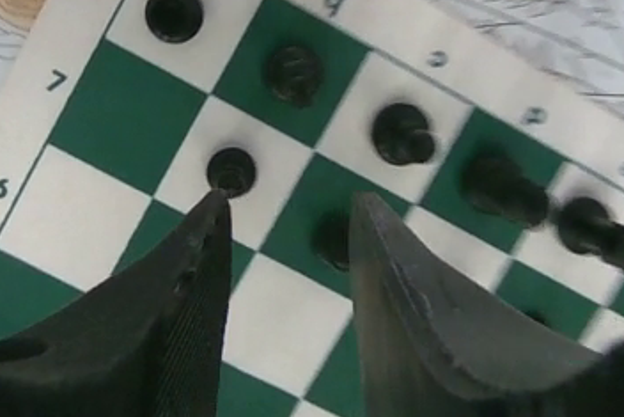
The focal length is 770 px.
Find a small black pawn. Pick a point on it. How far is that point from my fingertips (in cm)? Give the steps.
Where the fingertips would meet: pixel (292, 208), depth ≈ 14.9 cm
Small black pawn: pixel (401, 123), depth ≈ 23.5 cm
Forward = object depth − fingertip depth = 23.5 − 14.9 = 8.6 cm
Right of the fingertips ≈ 3.3 cm
Down from the fingertips ≈ -1.5 cm
Distance = √(forward² + right² + down²) = √(8.6² + 3.3² + (-1.5)²) = 9.3 cm
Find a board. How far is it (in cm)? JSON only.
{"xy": [119, 105], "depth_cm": 23.6}
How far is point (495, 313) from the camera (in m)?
0.088
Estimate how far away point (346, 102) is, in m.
0.240
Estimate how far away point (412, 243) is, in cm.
11.1
